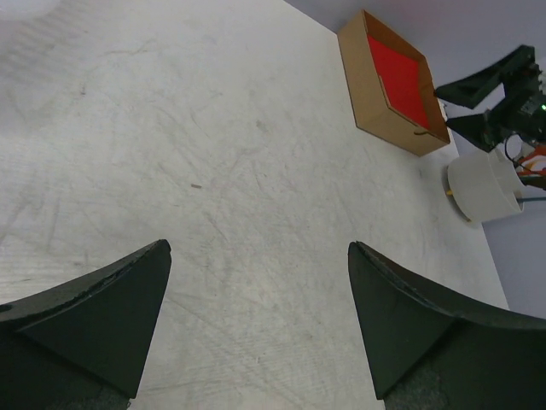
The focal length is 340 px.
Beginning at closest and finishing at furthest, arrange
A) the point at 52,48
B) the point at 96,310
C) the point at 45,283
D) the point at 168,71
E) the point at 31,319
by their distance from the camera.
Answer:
the point at 31,319 < the point at 96,310 < the point at 45,283 < the point at 52,48 < the point at 168,71

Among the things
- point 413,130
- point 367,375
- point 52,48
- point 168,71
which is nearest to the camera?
point 52,48

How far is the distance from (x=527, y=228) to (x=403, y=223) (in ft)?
1.374

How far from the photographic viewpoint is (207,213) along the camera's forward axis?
1.051 ft

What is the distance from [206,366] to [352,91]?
1.550ft

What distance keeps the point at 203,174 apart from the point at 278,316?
0.158m

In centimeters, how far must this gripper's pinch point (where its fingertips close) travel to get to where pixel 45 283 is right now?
16.8

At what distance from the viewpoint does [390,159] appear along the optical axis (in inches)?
23.03

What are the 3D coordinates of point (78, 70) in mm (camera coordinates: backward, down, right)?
(-286, -119, -166)

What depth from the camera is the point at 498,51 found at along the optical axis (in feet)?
2.388

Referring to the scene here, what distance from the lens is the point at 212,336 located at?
0.931 feet

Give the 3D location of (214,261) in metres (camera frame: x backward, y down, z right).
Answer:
(-0.308, 0.048, -0.052)

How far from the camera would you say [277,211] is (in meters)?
0.377

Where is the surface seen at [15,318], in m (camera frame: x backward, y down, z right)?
(-0.064, 0.021, -0.050)

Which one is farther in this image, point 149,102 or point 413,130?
point 413,130

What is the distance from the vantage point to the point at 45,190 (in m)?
0.241

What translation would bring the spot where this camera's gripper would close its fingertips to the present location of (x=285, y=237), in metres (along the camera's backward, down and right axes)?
(-0.223, 0.014, 0.021)

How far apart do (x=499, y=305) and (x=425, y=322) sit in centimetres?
75.7

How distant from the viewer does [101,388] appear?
0.090 m

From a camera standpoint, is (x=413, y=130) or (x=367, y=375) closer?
(x=367, y=375)

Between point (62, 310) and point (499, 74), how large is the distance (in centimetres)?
56.6

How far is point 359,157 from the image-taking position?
1.716 feet

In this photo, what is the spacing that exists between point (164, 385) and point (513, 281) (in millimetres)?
812

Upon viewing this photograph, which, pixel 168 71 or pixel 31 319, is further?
pixel 168 71

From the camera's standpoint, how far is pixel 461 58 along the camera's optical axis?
2.428ft

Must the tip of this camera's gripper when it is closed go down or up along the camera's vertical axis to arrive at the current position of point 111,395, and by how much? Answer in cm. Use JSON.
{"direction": "down", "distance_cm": 3.6}

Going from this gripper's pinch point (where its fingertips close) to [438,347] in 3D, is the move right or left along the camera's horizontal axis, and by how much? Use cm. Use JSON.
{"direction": "right", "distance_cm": 4.0}
